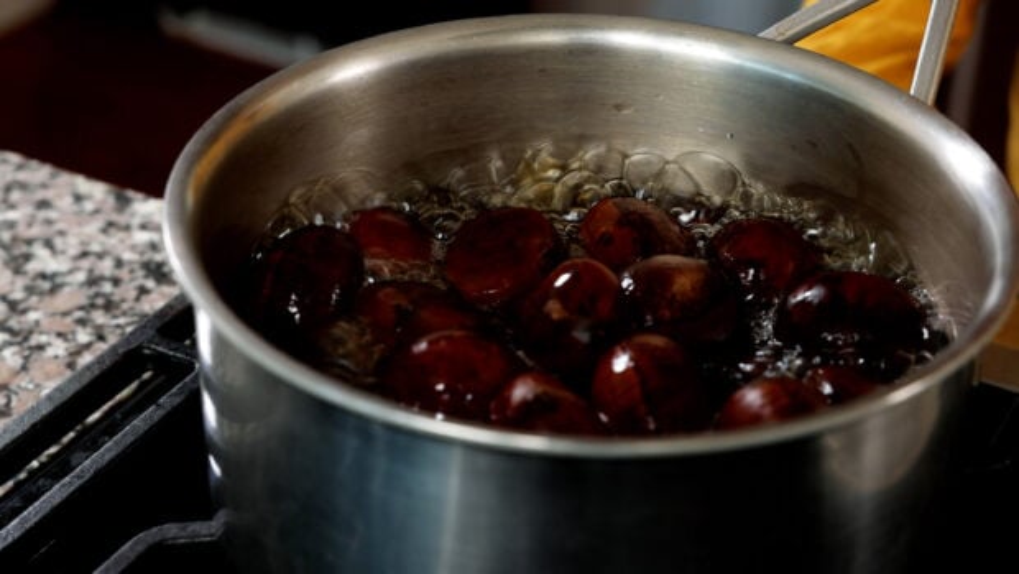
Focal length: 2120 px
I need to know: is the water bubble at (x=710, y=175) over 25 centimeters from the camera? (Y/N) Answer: Y
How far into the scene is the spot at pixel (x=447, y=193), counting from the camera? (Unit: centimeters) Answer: 55.7
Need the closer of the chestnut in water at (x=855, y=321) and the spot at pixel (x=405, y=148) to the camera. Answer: chestnut in water at (x=855, y=321)
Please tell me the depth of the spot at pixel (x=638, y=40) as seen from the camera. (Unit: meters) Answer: 0.535
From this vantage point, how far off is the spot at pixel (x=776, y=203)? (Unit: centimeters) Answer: 55.0
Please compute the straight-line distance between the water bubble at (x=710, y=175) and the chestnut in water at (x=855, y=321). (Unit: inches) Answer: 3.5
